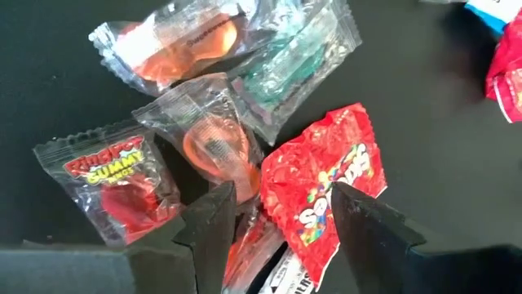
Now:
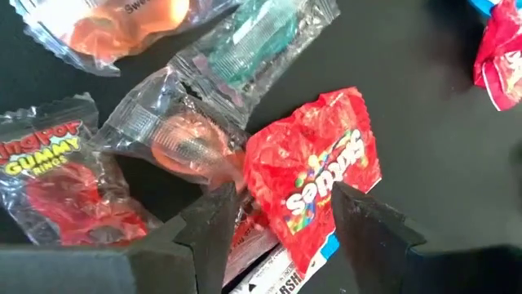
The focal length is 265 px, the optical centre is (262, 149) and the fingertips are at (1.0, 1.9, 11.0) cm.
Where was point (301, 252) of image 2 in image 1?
[314, 262]
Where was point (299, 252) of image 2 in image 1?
[312, 262]
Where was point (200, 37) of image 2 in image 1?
[240, 64]
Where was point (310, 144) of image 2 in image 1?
[320, 161]
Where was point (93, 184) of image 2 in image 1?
[153, 192]
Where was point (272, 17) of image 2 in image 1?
[303, 48]
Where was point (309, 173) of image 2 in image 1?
[319, 188]
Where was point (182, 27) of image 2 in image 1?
[227, 55]
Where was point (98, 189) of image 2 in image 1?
[157, 195]
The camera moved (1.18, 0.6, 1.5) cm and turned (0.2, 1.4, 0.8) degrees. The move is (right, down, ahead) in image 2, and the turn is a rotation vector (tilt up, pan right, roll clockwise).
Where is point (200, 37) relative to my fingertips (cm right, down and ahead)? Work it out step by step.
Match in image 1: (240, 64)
Lens distortion: small
Corrected for the turn = (240, 64) rotated by (-0.2, -1.4, -0.8) degrees = (232, 65)
Disparity in x = 232 - 200 = 32 px
Pixels from centre = 232 - 262 = -30 px
Depth = (focal length * move right - pixels from centre * move ahead) / disparity = (265 * 1.18 - (-30) * 1.5) / 32 = (312.7 - (-45)) / 32 = 357.7 / 32 = 11.2 cm
Right of the camera = (x - centre x) * depth / focal length = (200 - 262) * 11.2 / 265 = -2.6 cm
Down from the camera = (y - centre y) * depth / focal length = (37 - 149) * 11.2 / 265 = -4.7 cm
From the fingertips = (right, down, depth) - fingertips = (-2.6, -4.7, 11.2) - (1.0, 1.9, 11.0) = (-3.6, -6.6, 0.2) cm
Between the fingers? no
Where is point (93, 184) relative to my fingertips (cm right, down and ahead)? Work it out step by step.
Match in image 1: (153, 192)
Lens distortion: small
Corrected for the turn = (153, 192) rotated by (-0.2, -1.4, -0.8) degrees = (146, 195)
Disparity in x = 146 - 93 = 53 px
Pixels from centre = 146 - 262 = -116 px
Depth = (focal length * move right - pixels from centre * move ahead) / disparity = (265 * 1.18 - (-116) * 1.5) / 53 = (312.7 - (-174)) / 53 = 486.7 / 53 = 9.2 cm
Right of the camera = (x - centre x) * depth / focal length = (93 - 262) * 9.2 / 265 = -5.9 cm
Down from the camera = (y - centre y) * depth / focal length = (184 - 149) * 9.2 / 265 = 1.2 cm
From the fingertips = (right, down, depth) - fingertips = (-5.9, 1.2, 9.2) - (1.0, 1.9, 11.0) = (-6.9, -0.7, -1.8) cm
Between the fingers? no
